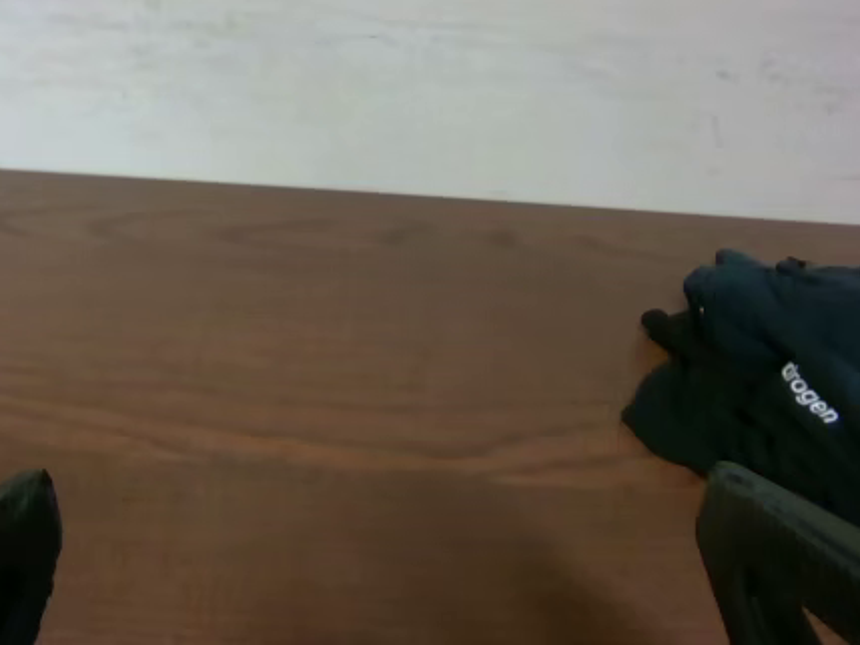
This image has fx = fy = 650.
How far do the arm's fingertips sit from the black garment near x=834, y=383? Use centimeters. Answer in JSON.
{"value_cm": 31.9}
